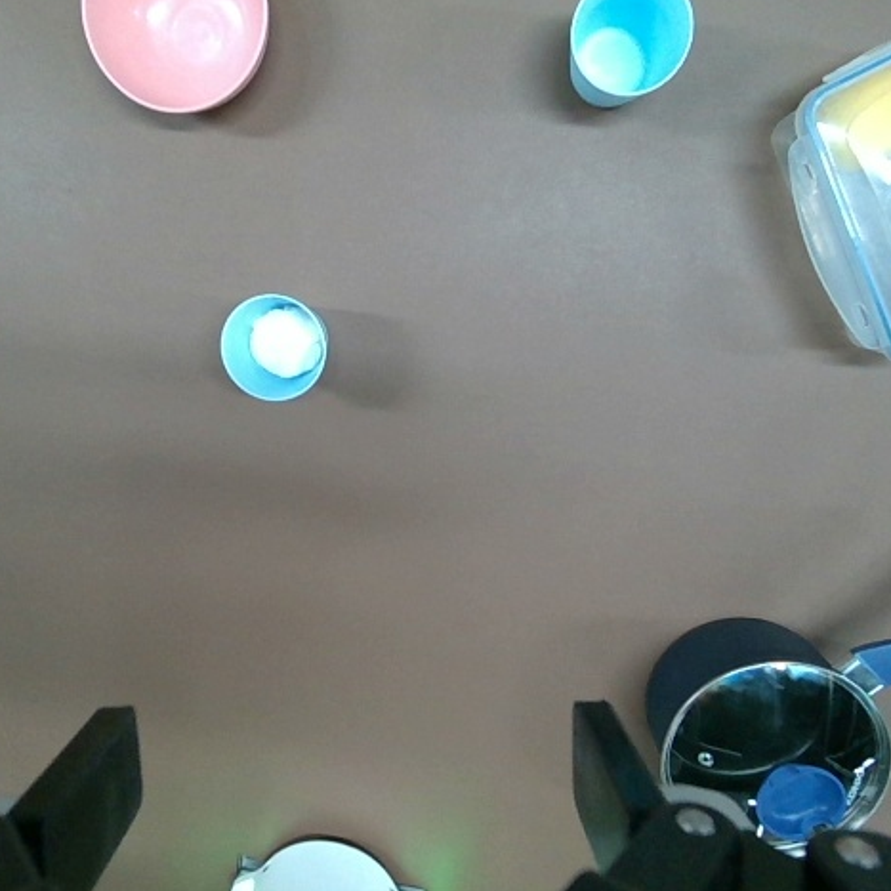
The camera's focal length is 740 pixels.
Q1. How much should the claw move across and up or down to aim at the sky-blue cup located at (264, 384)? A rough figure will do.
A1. left 10 centimetres, up 6 centimetres

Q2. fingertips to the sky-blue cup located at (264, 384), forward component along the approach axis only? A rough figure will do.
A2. approximately 42 centimetres

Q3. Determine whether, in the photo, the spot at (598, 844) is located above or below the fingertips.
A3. below

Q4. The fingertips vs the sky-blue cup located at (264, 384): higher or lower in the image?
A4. lower

